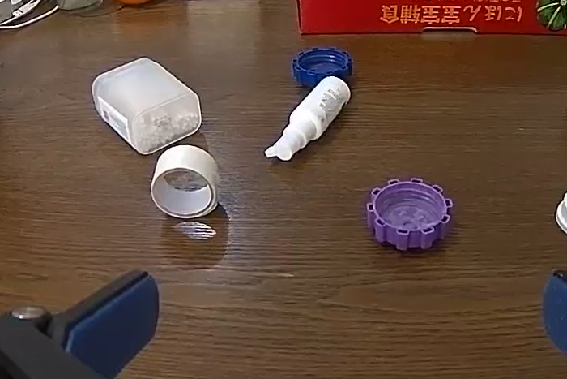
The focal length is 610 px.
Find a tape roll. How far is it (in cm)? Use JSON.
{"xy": [186, 176], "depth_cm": 39.4}
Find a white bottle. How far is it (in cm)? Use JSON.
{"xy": [321, 107], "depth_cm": 48.1}
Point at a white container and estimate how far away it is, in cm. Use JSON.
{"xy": [142, 100], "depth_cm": 46.6}
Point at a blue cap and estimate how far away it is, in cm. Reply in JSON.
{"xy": [335, 59], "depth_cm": 56.8}
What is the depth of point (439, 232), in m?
0.381
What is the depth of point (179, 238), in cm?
39.3
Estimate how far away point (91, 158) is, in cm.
46.7
